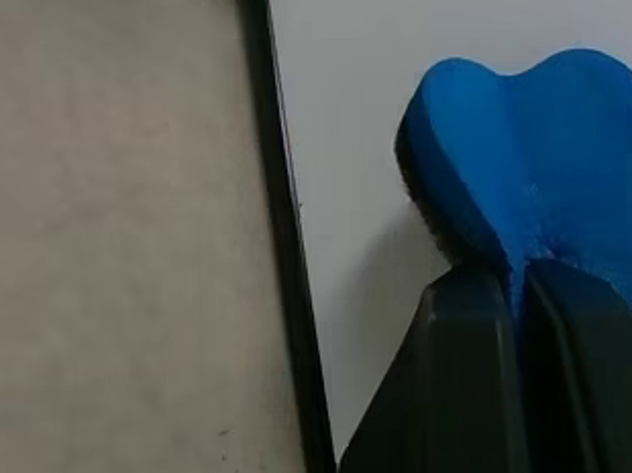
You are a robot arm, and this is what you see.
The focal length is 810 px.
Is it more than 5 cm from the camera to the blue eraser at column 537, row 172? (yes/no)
yes
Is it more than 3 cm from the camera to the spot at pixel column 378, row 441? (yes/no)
yes
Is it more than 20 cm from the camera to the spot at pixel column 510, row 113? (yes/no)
no
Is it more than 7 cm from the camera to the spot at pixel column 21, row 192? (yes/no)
yes
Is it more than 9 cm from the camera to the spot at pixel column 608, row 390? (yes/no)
no
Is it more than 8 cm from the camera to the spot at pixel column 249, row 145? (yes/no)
yes
